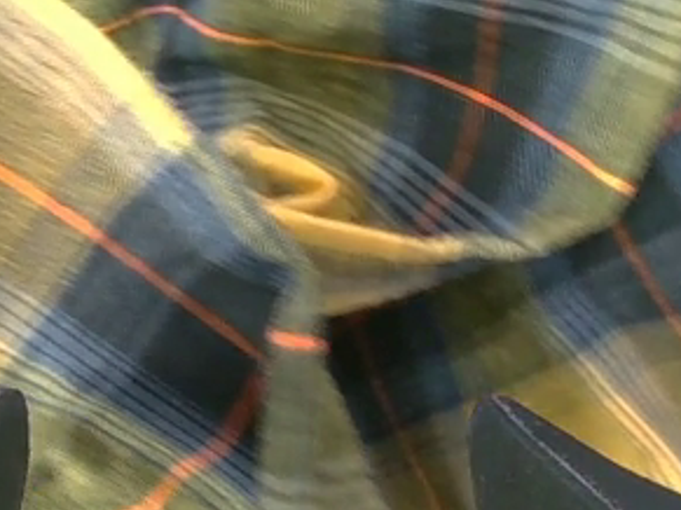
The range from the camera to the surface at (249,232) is fourteen centimetres.
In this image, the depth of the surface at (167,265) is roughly fifteen centimetres.
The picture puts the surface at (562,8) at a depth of nineteen centimetres.
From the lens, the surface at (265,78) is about twenty-four centimetres away.
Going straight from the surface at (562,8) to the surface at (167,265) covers ten centimetres.
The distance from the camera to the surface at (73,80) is fourteen centimetres.
